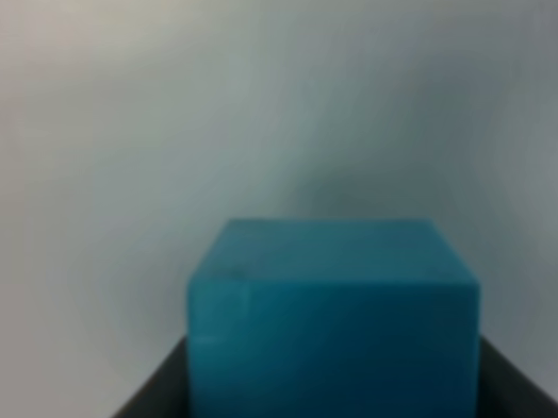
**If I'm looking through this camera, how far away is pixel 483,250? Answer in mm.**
Roughly 199 mm from the viewpoint.

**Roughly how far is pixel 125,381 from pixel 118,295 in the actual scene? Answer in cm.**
About 2.9 cm, straight-line.

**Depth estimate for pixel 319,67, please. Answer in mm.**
Estimated at 177 mm.

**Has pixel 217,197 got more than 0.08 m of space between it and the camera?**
yes

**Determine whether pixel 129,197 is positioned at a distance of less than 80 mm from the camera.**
no

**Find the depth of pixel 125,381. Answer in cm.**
Roughly 20.0 cm from the viewpoint.

